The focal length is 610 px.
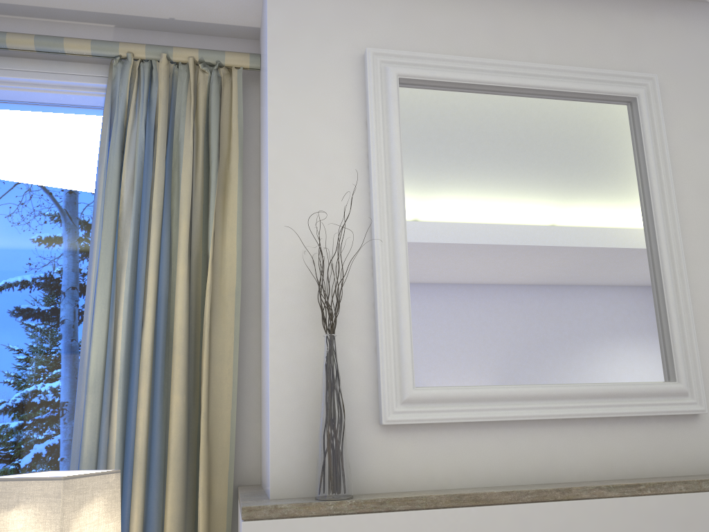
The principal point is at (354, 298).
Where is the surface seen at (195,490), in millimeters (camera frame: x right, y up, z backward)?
(-417, -501, -1609)

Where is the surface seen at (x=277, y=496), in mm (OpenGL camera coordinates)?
(-165, -424, -1319)

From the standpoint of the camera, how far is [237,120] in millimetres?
1817

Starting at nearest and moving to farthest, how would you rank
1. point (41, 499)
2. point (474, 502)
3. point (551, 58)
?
point (41, 499)
point (474, 502)
point (551, 58)

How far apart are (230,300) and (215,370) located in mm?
199

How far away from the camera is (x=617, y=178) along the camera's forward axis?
1.65m

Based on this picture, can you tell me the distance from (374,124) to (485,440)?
0.81 m

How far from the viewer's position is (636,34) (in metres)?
1.78

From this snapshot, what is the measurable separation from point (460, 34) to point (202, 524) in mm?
1451

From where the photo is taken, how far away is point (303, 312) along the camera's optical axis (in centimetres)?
141

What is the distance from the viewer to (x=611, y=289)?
1574 millimetres

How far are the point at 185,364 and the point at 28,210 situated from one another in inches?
26.9

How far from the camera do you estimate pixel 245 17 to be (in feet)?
6.08

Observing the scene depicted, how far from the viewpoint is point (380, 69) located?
155cm

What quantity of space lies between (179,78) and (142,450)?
1.06 meters

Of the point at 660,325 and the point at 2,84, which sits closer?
the point at 660,325

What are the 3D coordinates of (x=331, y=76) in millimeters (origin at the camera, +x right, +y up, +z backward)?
(-57, 563, -1553)

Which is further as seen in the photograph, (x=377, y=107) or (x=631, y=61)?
(x=631, y=61)

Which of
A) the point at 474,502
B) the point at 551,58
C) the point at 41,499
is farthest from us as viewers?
the point at 551,58

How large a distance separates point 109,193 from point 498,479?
126 cm

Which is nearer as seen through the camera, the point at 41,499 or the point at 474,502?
the point at 41,499

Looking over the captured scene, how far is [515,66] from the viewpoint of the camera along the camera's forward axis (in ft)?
5.37

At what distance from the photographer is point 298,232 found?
4.76 feet
